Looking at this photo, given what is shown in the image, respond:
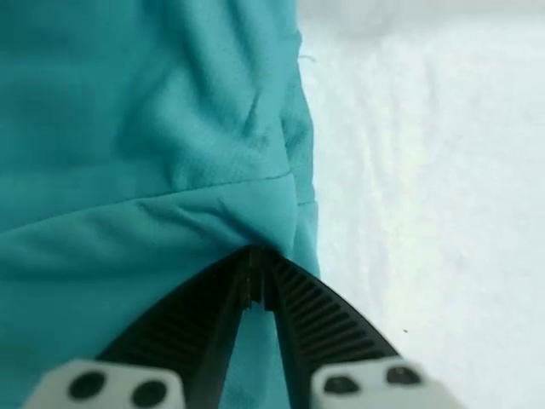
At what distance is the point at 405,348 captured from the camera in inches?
5.13

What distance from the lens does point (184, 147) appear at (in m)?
0.113

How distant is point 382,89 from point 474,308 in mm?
79

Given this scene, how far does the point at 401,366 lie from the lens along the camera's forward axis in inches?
3.05

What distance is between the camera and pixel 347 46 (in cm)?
11.8

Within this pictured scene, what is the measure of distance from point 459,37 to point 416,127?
30mm

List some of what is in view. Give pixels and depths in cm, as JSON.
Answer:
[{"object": "teal shirt", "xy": [146, 128], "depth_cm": 11.3}]

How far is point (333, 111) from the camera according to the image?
0.394ft

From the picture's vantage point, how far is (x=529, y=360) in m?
0.133

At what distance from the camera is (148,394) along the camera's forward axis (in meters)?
0.070

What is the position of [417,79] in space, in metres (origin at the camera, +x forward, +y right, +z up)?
(0.120, 0.043, 0.039)

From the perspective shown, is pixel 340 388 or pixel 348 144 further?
pixel 348 144

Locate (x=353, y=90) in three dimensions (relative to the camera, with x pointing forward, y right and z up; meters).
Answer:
(0.120, 0.023, 0.035)

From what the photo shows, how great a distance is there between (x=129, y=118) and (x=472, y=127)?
106mm

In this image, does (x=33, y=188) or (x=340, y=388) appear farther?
(x=33, y=188)

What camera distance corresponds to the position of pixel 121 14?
10.8 centimetres
